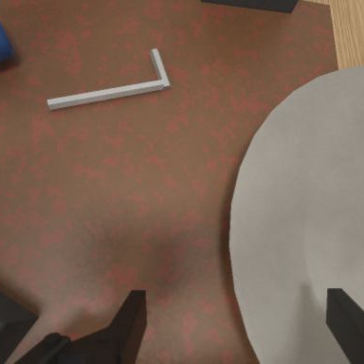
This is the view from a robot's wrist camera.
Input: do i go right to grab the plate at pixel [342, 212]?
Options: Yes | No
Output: Yes
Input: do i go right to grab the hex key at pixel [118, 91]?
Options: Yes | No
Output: No
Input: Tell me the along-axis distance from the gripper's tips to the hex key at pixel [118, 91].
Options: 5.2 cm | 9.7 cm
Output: 5.2 cm
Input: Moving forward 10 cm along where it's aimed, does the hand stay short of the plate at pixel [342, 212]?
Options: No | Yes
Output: No
